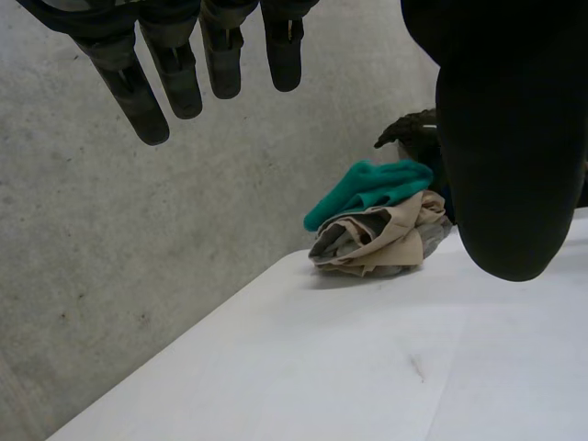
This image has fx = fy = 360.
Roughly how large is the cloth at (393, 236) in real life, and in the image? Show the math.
True span ≈ 27.4 cm
Opposite edges: (312, 260), (448, 221)
Apparent span = sqrt((448 - 312)^2 + (260 - 221)^2) = 141 px
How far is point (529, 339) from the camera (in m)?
0.36
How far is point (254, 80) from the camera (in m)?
1.02
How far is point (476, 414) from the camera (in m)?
0.30
